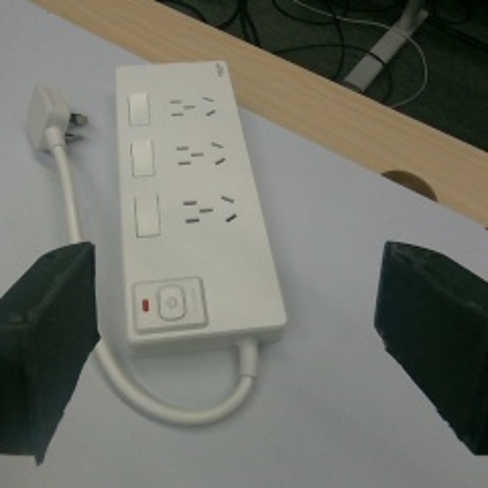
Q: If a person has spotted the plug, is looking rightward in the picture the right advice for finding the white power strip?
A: yes
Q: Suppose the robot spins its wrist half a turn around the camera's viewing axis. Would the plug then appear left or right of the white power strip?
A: right
